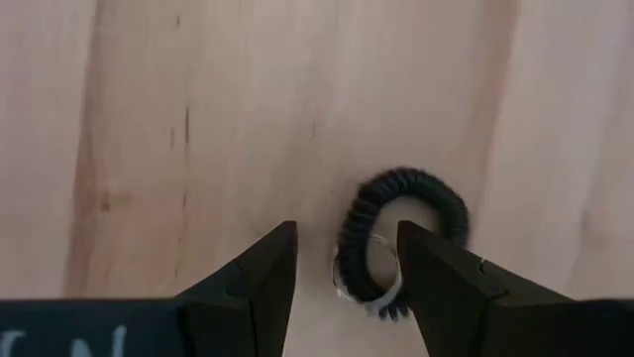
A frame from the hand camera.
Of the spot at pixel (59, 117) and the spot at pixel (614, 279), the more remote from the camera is the spot at pixel (614, 279).
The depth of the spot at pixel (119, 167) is 104 millimetres.
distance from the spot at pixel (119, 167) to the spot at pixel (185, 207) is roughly 25 millimetres
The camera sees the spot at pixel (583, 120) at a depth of 128 millimetres.
